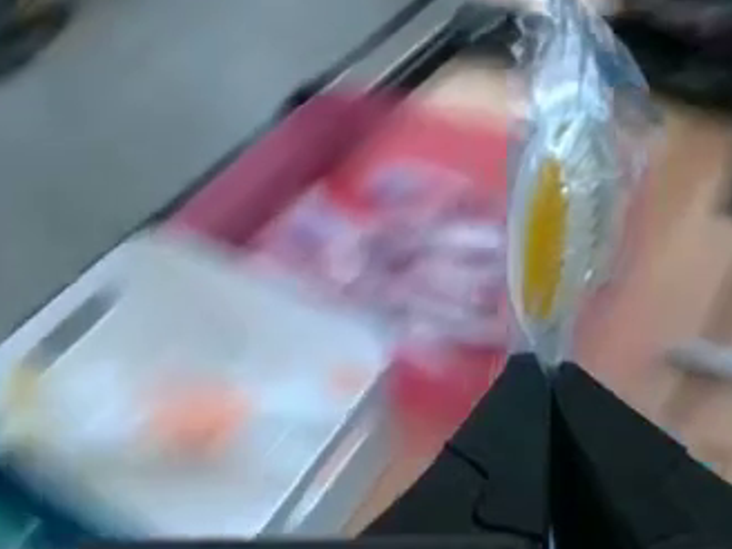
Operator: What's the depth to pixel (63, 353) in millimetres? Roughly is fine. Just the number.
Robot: 421
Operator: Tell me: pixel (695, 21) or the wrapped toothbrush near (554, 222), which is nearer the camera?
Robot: wrapped toothbrush near (554, 222)
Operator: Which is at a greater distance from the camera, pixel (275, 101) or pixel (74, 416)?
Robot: pixel (275, 101)
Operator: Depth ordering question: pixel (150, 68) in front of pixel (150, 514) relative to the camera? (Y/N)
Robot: N
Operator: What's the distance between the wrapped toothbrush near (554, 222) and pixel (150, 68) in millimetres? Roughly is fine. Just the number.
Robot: 2684
